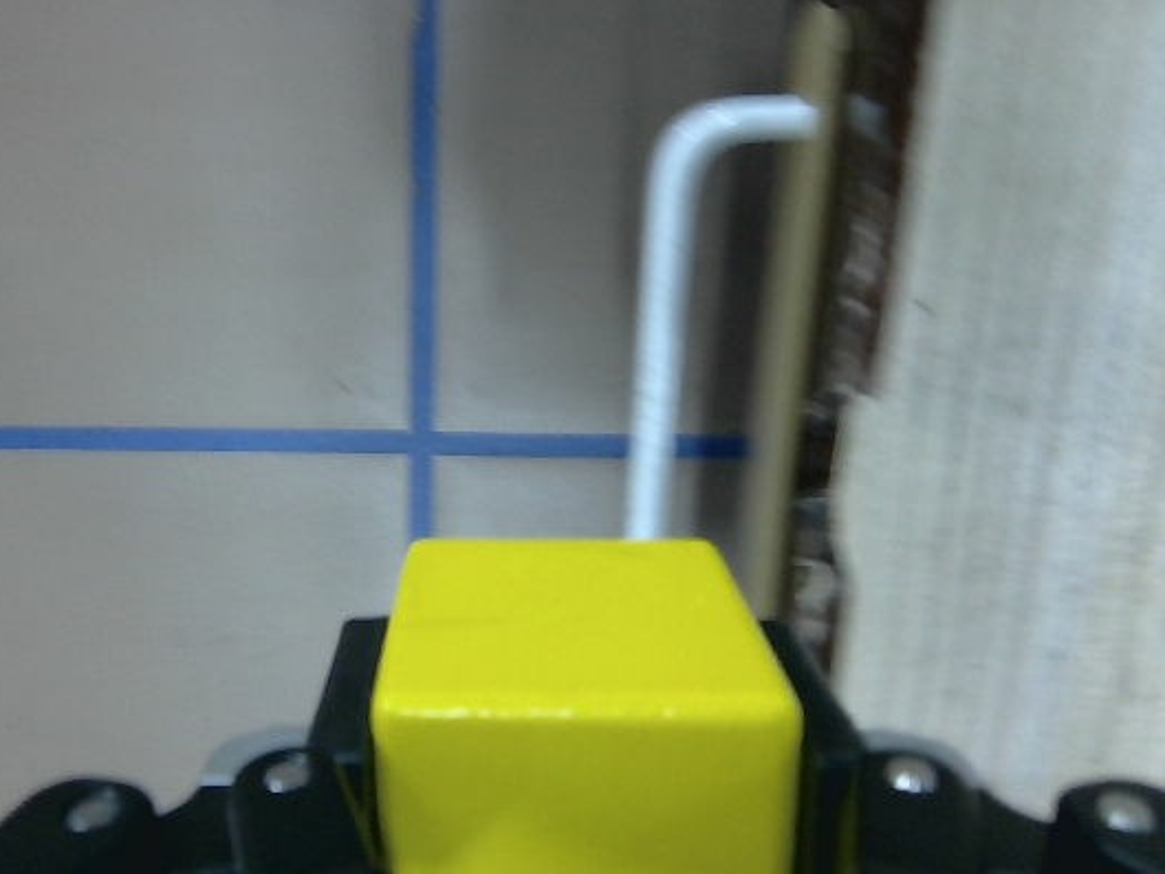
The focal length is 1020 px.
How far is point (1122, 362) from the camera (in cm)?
27.2
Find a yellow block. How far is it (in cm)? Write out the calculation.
Location: (584, 707)
Endpoints: (373, 706), (798, 706)
Size in the image = 798 - 373 = 425 px
Actual size ≈ 4.9 cm
Distance = focal length · actual size / size in the image = 1020 · 4.9 / 425 = 11.8 cm
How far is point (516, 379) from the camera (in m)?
0.41
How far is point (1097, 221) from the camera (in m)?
0.26
